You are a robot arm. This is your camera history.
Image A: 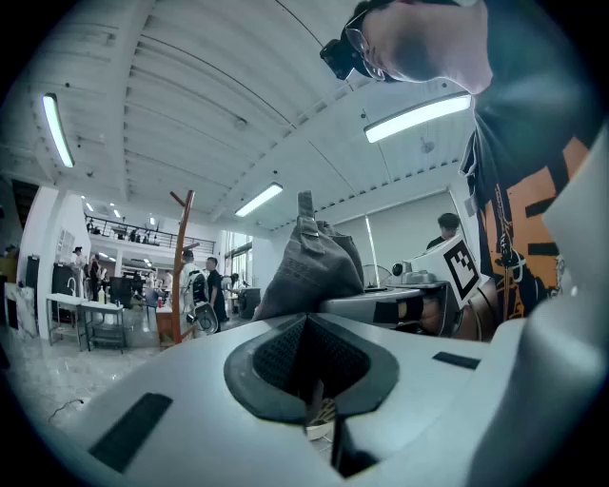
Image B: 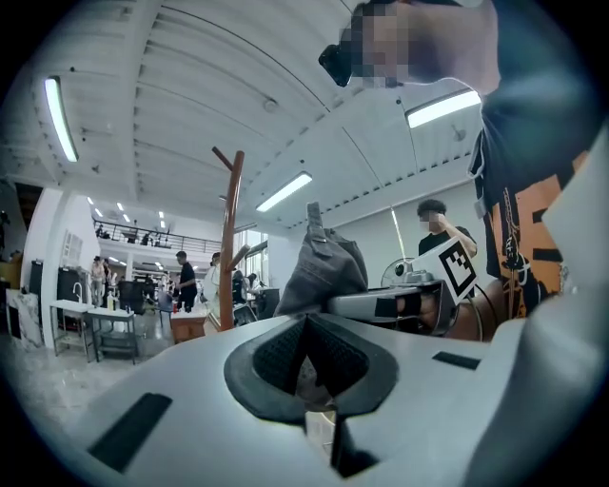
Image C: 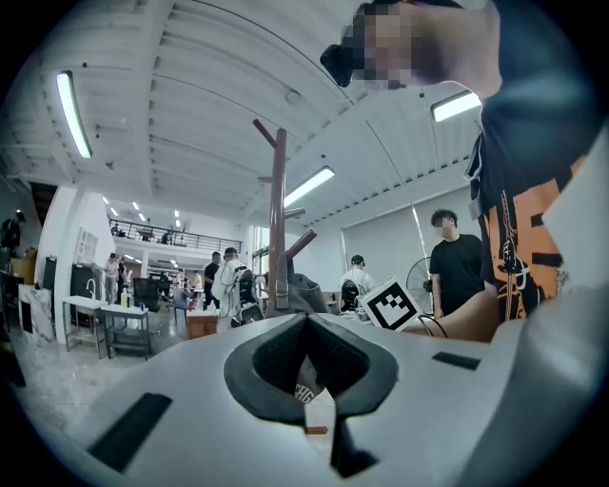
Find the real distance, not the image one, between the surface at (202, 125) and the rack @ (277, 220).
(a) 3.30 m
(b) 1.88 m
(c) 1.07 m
b
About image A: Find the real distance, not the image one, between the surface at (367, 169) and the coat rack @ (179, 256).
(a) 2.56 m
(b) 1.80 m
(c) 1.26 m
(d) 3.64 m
a
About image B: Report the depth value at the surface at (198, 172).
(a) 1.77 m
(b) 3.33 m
a
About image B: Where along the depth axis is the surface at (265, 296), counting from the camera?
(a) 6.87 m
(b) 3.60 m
b
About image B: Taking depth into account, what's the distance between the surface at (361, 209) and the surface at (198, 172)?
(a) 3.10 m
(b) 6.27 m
a
